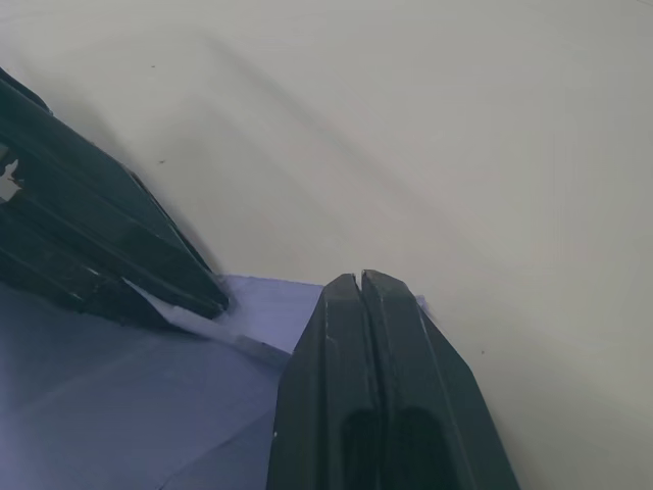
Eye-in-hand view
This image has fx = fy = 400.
[INFO] measured depth of the spot at (272, 313) (cm): 10
[INFO] the spot at (104, 243) camera depth (cm): 8
[INFO] lens-to-spot at (90, 146) distance (cm): 9
